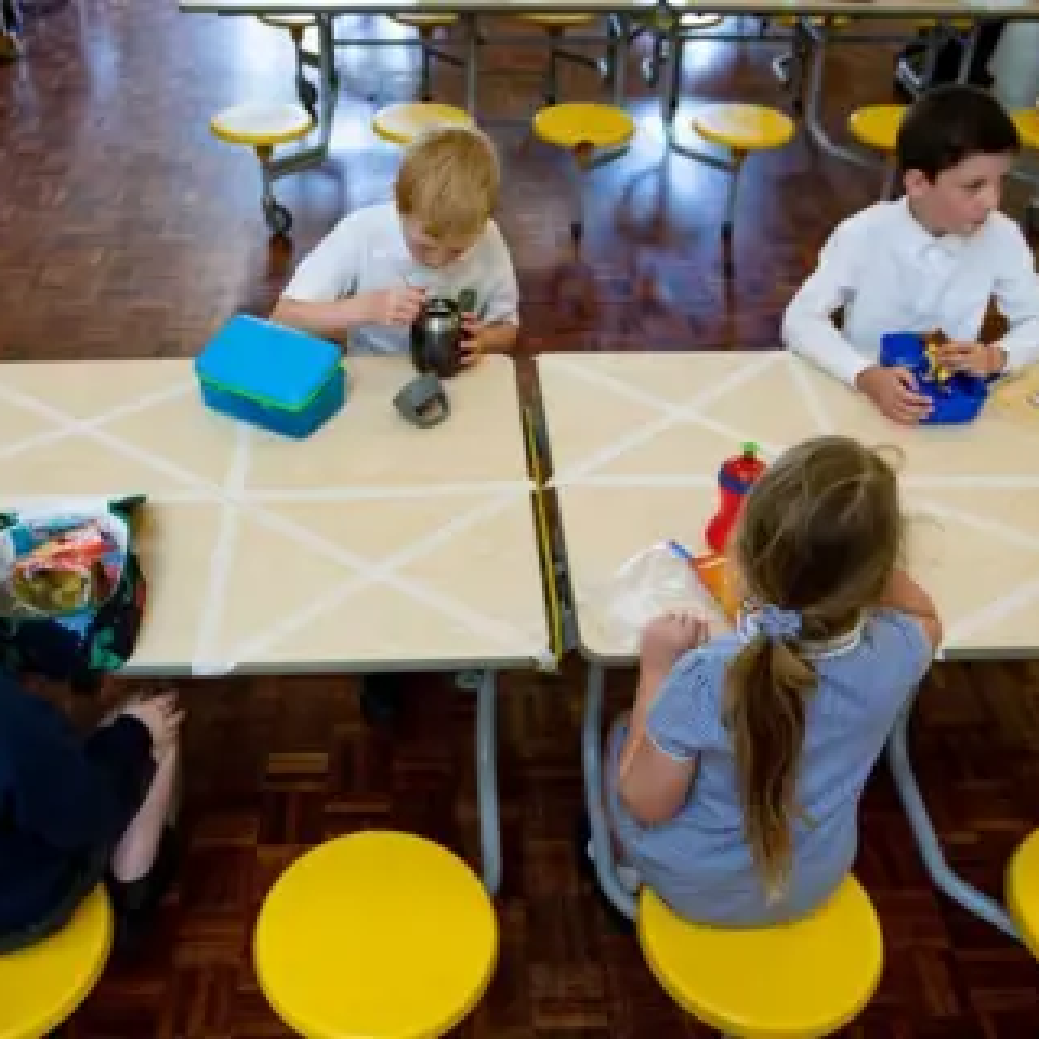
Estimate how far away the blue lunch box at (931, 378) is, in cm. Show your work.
Edges: (884, 334), (972, 421)
Actual size ≈ 19.9 cm
Apparent size = √((972 − 884)² + (421 − 334)²) = 124 px
Focal length ≈ 1190 px
Distance = focal length × actual size ÷ apparent size = 1190 × 19.9 ÷ 124 = 191.0 cm
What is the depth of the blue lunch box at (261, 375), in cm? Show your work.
Edges: (198, 353), (343, 403)
Actual size ≈ 23.8 cm
Apparent size = √((343 − 198)² + (403 − 353)²) = 153 px
Distance = focal length × actual size ÷ apparent size = 1190 × 23.8 ÷ 153 = 185.1 cm
